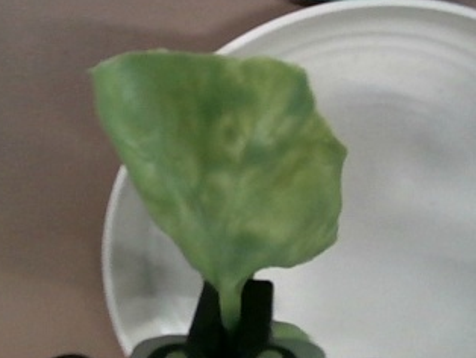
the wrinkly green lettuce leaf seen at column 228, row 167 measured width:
4.9 centimetres
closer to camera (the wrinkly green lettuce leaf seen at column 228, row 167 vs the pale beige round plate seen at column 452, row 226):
The wrinkly green lettuce leaf
